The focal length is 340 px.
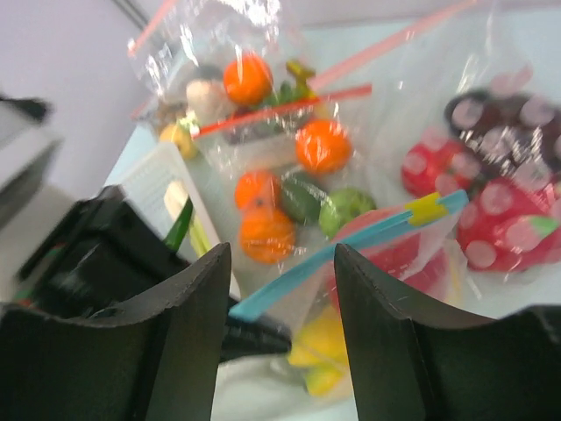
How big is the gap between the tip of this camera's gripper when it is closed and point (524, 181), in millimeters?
244

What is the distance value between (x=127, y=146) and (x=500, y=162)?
2.369 ft

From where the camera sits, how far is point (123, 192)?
179 millimetres

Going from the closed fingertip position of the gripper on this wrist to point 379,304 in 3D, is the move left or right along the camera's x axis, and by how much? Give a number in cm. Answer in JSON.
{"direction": "right", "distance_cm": 2.3}

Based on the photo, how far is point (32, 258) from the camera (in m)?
0.146

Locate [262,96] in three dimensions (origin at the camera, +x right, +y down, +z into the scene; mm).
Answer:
(-30, -158, 469)

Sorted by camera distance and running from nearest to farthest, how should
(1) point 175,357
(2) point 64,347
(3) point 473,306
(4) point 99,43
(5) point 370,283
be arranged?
1. (2) point 64,347
2. (1) point 175,357
3. (5) point 370,283
4. (3) point 473,306
5. (4) point 99,43

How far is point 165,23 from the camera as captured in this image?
491mm

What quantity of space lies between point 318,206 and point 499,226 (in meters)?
0.199

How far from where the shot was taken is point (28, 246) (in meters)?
0.146

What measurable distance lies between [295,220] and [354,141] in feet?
0.409

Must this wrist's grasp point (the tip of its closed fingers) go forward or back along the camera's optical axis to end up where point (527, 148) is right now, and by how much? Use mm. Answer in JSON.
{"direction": "forward", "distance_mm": 132}

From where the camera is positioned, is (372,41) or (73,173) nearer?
(372,41)

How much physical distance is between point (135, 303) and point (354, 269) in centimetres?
6.4

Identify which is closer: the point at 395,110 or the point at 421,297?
the point at 421,297

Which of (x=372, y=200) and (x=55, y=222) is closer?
(x=55, y=222)

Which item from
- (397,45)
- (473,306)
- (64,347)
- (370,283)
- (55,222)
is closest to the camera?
(64,347)

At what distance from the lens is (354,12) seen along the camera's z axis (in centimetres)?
57.0

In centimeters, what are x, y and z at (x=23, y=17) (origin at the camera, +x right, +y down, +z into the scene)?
(-49.1, -36.6, 63.9)

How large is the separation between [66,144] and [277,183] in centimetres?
56.3

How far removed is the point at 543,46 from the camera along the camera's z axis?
0.386m

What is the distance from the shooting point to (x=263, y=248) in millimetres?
449

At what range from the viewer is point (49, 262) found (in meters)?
0.146

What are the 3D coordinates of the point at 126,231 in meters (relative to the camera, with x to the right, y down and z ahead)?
(-0.079, 0.009, 0.170)

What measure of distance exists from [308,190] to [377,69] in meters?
0.204

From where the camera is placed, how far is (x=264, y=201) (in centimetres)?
45.0

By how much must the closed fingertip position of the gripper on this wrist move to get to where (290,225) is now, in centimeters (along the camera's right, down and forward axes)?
(0.9, 0.0, 29.8)
